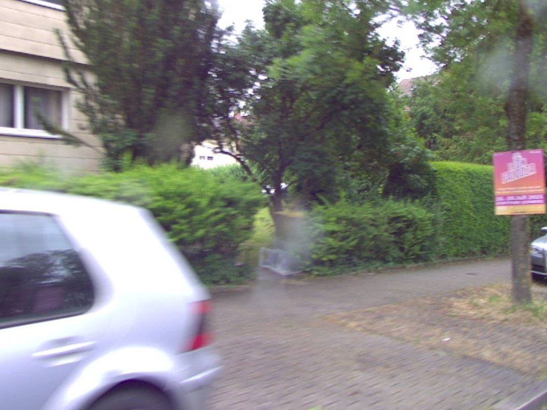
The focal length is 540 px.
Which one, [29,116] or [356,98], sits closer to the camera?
[356,98]

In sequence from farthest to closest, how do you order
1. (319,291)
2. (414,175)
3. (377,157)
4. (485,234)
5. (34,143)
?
1. (485,234)
2. (377,157)
3. (414,175)
4. (34,143)
5. (319,291)

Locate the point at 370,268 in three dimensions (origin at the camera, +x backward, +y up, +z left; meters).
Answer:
(-10.81, -1.20, -1.89)

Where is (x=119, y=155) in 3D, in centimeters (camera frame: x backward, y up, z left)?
(-855, 78, 252)

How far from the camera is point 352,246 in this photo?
10.7 metres

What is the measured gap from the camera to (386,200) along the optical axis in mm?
12532

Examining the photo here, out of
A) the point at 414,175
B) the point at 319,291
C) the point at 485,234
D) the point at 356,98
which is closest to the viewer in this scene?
the point at 319,291

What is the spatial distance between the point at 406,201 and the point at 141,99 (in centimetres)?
694

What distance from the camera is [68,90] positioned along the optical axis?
454 inches

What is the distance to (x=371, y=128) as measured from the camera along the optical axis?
10.3 metres

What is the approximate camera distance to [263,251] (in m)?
10.6

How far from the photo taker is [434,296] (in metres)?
8.42

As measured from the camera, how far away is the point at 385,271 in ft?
34.9

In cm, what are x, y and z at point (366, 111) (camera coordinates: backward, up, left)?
(-998, 163, -166)

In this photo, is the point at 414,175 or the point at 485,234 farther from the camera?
the point at 485,234

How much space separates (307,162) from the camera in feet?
33.5

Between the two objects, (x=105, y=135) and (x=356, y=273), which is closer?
(x=105, y=135)

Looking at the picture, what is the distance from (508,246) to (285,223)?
28.7ft

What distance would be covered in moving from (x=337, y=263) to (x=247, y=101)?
136 inches

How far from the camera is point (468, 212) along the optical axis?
14160mm

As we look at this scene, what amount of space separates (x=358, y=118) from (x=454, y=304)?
391cm

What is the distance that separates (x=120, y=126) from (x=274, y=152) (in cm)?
348

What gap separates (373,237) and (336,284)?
242 centimetres
